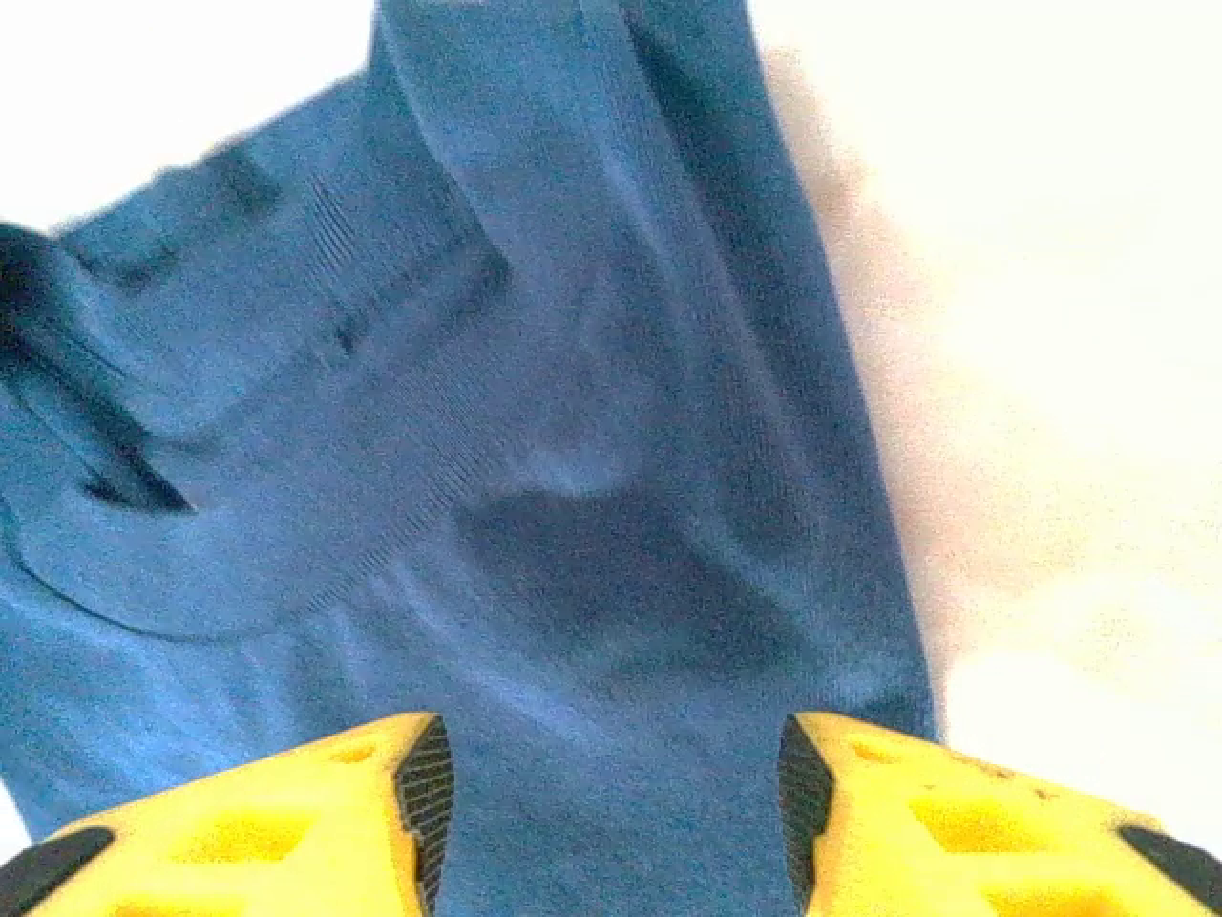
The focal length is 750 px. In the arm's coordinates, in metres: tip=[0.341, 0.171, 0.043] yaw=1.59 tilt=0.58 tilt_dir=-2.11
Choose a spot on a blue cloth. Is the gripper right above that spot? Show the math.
Blue cloth: at (575, 480)
Spot straight below the gripper: (714, 656)
Error right in the image ≈ -0.023 m
Error up in the image ≈ 0.027 m
Image right, in the arm's axes = (cos(yaw), sin(yaw)) = (cos(1.59), sin(1.59)) = (-0.019, 1.000)
Image up, in the arm's axes = (-sin(yaw), cos(yaw)) = (-1.000, -0.019)
Move = error right × image right + error up × image up = -0.023 × (-0.019, 1.000) + 0.027 × (-1.000, -0.019) = (-0.027, -0.024) m
Target = tip + move = (0.341, 0.171) + (-0.027, -0.024) = (0.314, 0.147) m
Length of the move = √((-0.027)² + (-0.024)²) = 0.036 m
Lined up (within 0.02 m)? 0.036 ≥ 0.02, so no
